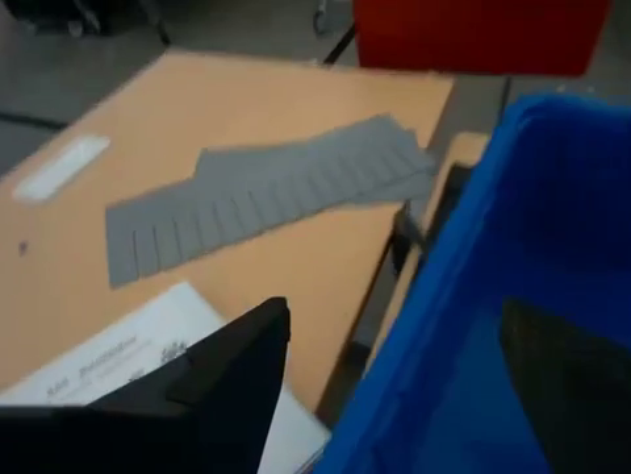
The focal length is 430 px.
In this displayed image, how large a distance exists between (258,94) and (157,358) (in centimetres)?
61.5

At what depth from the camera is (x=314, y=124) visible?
81.6cm

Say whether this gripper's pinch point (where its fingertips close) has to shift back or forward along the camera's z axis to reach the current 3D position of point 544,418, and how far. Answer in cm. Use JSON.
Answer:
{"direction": "back", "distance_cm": 2.5}

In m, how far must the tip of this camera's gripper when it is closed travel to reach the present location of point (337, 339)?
0.412

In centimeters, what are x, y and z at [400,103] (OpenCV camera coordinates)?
(16.6, -26.0, 81.6)

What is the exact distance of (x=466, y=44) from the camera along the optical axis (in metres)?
0.907

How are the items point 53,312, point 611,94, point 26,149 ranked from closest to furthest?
point 53,312
point 611,94
point 26,149

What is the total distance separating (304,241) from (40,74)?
10.177 ft

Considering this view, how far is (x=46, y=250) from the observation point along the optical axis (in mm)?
700

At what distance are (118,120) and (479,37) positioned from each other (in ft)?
2.592

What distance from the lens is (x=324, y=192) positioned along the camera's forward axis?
26.85 inches

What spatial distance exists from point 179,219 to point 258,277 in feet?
0.631

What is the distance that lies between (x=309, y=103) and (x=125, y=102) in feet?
1.407

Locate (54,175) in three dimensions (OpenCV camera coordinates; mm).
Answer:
(-481, -113, 835)

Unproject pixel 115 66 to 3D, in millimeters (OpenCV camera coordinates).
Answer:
(-1277, -1092, 2858)

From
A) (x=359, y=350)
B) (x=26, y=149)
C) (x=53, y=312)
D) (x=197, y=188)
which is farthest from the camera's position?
(x=26, y=149)

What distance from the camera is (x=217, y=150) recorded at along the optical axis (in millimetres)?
806

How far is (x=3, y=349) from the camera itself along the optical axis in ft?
1.913

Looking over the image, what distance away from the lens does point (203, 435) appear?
6.2 centimetres

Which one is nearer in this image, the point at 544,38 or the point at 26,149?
the point at 544,38

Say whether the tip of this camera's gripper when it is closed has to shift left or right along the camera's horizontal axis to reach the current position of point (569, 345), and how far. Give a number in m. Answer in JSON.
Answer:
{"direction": "right", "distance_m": 0.026}

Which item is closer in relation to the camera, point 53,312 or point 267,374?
point 267,374

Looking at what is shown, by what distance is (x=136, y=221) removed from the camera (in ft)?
2.331

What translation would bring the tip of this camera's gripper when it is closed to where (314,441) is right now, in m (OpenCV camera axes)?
(-0.021, 0.181, 0.308)

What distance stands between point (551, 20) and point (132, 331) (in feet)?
3.042

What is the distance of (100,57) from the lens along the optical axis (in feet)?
9.784

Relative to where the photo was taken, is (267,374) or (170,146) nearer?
(267,374)
